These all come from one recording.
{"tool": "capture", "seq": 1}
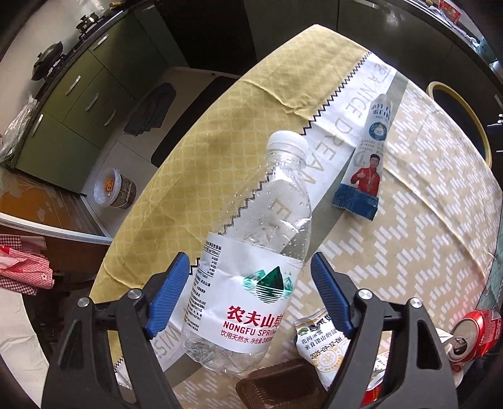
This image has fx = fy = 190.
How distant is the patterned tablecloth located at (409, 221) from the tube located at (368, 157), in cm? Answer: 7.6cm
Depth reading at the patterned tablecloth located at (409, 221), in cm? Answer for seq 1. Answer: 13.8cm
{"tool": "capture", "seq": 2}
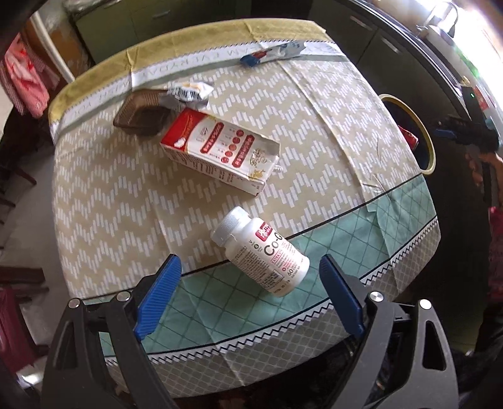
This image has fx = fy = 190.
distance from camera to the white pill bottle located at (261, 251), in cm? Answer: 14.8cm
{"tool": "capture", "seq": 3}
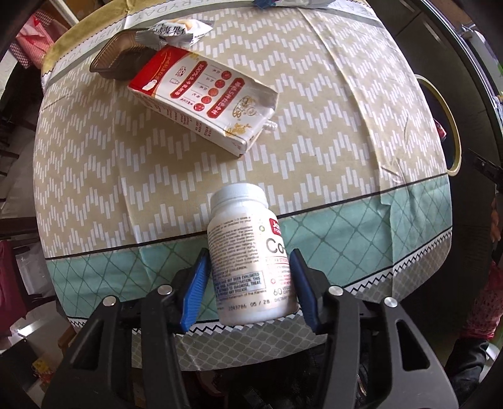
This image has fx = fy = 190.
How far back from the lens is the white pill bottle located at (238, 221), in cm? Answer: 10.3cm
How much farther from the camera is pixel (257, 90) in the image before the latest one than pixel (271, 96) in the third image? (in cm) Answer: 12.1cm
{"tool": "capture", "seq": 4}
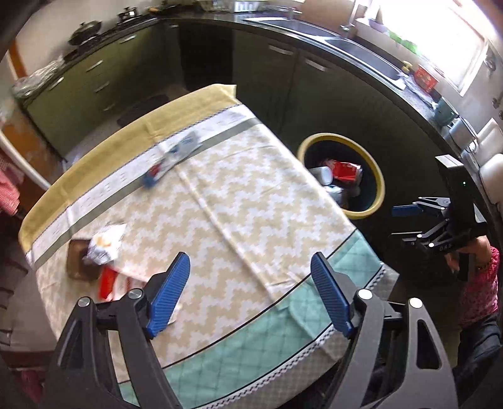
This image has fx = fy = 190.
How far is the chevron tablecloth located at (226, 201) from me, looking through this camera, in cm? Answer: 29.5cm
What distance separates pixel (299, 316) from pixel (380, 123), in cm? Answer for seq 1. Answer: 18.3cm
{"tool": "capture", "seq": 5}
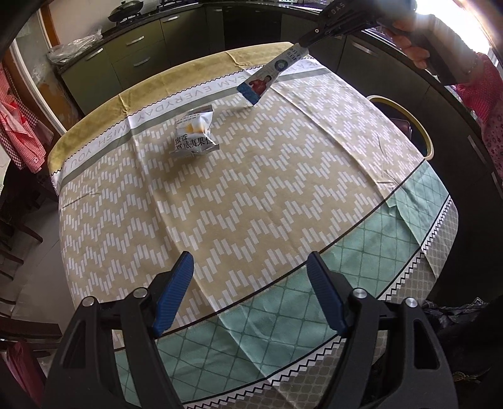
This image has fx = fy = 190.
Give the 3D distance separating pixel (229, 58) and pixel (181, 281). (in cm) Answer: 42.0cm
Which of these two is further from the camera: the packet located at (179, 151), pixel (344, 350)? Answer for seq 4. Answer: the packet located at (179, 151)
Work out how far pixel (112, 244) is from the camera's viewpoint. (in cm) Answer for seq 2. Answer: 17.9cm
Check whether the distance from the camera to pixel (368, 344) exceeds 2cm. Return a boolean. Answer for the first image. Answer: true
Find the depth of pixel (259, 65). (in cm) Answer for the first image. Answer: 17.5cm
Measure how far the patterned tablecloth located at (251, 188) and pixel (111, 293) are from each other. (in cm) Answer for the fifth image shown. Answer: 20.2cm
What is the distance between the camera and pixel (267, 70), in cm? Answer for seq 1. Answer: 17.2cm
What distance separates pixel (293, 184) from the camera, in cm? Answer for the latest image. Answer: 21.2cm
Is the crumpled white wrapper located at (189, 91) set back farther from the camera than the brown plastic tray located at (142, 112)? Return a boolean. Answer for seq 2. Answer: false
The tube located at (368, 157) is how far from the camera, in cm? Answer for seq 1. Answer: 13.6cm
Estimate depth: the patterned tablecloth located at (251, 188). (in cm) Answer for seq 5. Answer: 21.0cm
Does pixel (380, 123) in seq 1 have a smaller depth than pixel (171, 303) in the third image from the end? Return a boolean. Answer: false
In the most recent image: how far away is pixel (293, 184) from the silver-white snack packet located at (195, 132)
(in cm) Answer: 12.7cm
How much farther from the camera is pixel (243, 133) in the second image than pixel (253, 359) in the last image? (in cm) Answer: 4.6cm
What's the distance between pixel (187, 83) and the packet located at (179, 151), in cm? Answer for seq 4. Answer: 145.1cm
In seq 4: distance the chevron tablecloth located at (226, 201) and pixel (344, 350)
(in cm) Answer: 29.9cm
